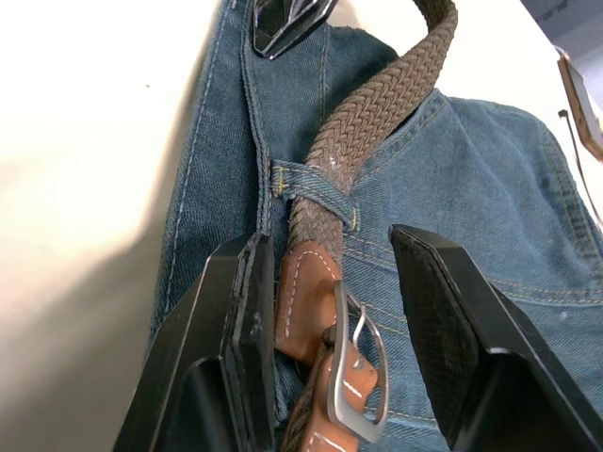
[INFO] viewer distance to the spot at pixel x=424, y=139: 211 mm
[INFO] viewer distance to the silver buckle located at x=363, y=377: 108 mm
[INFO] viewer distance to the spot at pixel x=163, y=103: 137 mm
